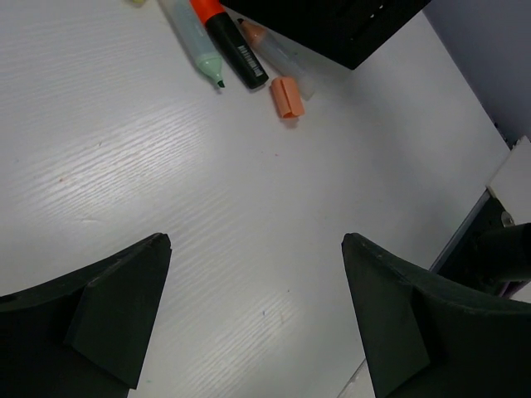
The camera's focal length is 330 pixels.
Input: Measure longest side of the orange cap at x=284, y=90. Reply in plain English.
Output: Around 1.6 in long.
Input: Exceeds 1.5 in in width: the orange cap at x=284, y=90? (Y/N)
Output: N.
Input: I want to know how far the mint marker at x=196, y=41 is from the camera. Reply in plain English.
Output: Maybe 11.2 in.
